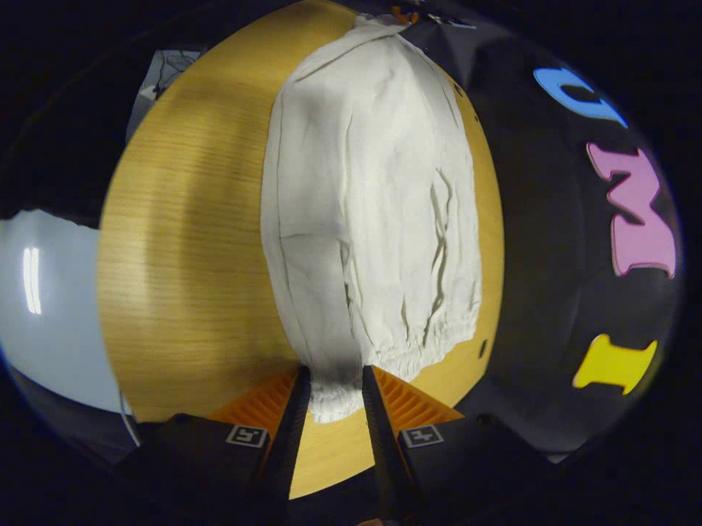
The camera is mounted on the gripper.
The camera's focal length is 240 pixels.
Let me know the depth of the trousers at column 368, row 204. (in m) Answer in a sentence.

In this image, the depth of the trousers at column 368, row 204 is roughly 0.151m.

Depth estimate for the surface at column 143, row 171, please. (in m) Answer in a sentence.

Seen from the camera, the surface at column 143, row 171 lies at a depth of 0.064m.

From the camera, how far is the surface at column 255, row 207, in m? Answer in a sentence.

The surface at column 255, row 207 lies at roughly 0.106m from the camera.

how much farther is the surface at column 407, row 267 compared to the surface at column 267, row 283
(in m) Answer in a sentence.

The surface at column 407, row 267 is farther from the camera than the surface at column 267, row 283 by 0.073m.

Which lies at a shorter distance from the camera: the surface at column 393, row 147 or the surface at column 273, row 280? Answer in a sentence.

Out of the surface at column 393, row 147 and the surface at column 273, row 280, closest to the camera is the surface at column 273, row 280.

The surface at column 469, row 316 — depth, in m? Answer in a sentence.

The surface at column 469, row 316 is at a depth of 0.285m.

